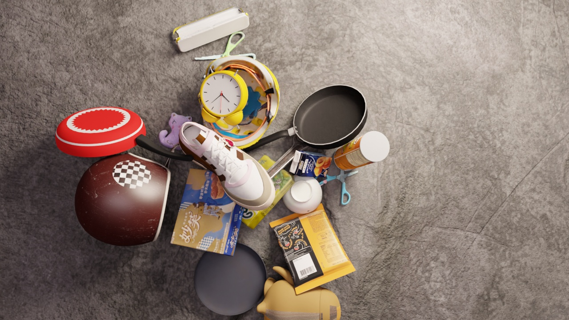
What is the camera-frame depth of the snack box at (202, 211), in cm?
105.9
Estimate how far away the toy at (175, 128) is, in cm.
111.8
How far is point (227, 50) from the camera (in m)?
1.140
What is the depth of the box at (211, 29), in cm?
112.8
